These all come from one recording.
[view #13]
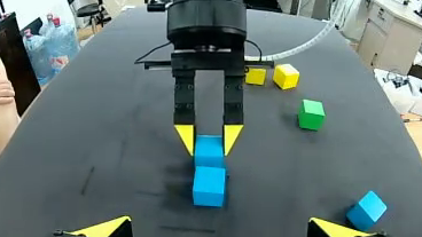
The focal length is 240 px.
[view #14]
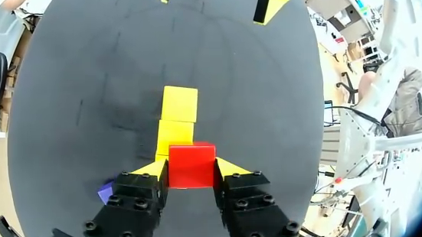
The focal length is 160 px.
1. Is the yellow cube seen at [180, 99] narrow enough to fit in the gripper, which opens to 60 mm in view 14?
Yes
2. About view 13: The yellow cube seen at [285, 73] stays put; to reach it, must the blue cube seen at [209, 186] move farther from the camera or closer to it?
Farther
